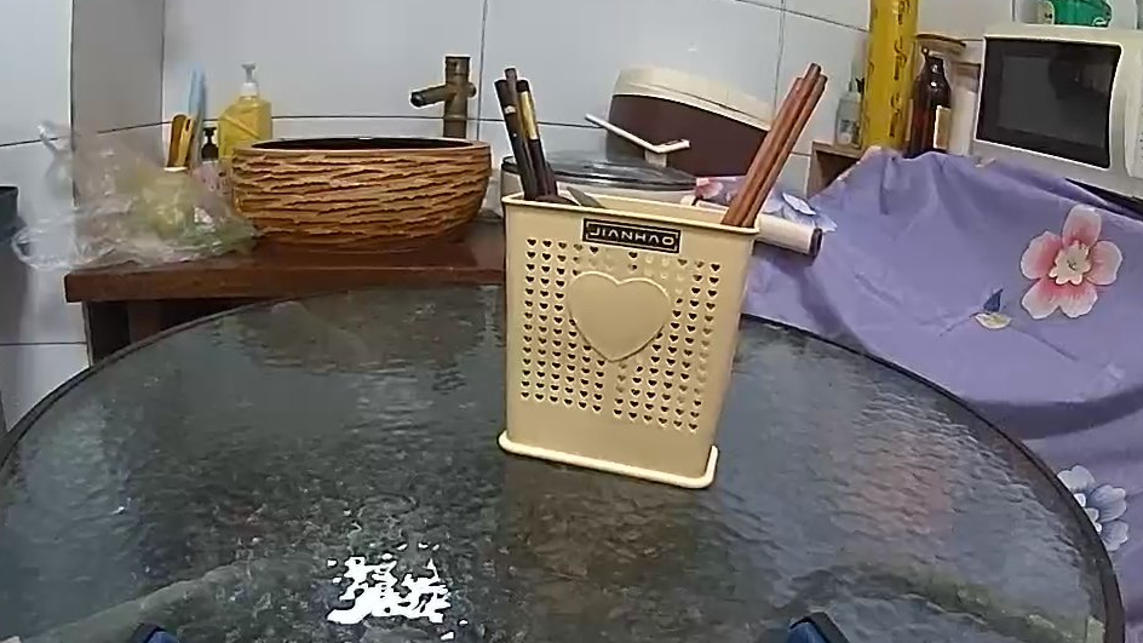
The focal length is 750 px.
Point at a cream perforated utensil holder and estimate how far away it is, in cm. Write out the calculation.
Location: (621, 337)
Endpoints: (506, 313), (733, 352)
Size in pixels = √((733 − 506)² + (352 − 313)²) = 230 px
Real size ≈ 13.1 cm
Distance = focal length × real size ÷ size in pixels = 750 × 13.1 ÷ 230 = 42.7 cm
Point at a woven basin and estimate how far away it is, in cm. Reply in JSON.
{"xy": [360, 193], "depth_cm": 91.5}
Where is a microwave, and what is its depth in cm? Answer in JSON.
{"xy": [1081, 101], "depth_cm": 74.7}
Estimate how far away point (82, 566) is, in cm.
32.6
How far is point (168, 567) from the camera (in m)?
0.33
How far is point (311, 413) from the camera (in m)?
0.51
